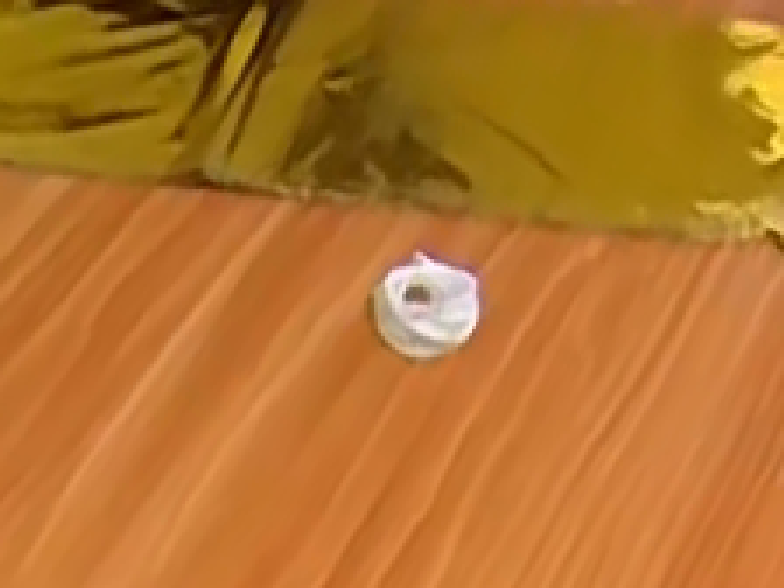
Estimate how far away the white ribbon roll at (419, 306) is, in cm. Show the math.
Endpoints: (370, 308), (482, 307)
Real span ≈ 3.1 cm
Span in pixels = √((482 - 370)² + (308 - 307)²) = 112 px
Focal length ≈ 2060 px
Distance from the camera = focal length × real span / span in pixels = 2060 × 3.1 / 112 = 57.0 cm
